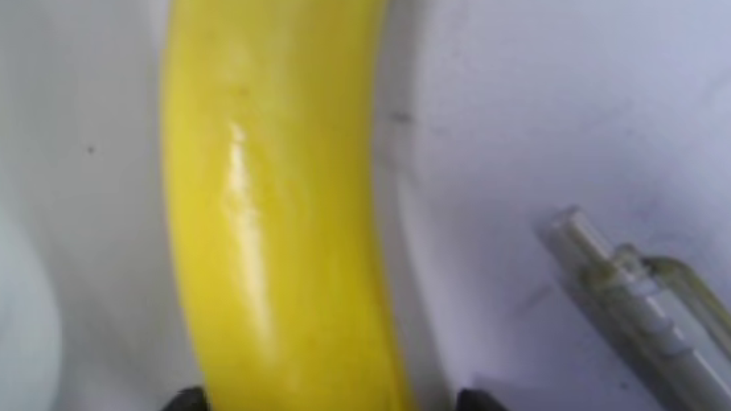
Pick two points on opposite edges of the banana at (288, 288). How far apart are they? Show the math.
Real size ~ 3.3 cm
Endpoints: (182, 299), (383, 279)
Size in the image = sqrt((383 - 182)**2 + (299 - 279)**2) = 202 px
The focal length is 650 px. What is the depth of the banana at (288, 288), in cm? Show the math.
Distance = focal length * real size / size in the image = 650 * 3.3 / 202 = 10.6 cm
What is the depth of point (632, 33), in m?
0.116
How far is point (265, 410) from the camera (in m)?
0.102
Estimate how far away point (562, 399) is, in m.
0.124
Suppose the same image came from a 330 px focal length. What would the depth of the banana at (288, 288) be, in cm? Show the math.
Distance = focal length * real size / size in the image = 330 * 3.3 / 202 = 5.4 cm
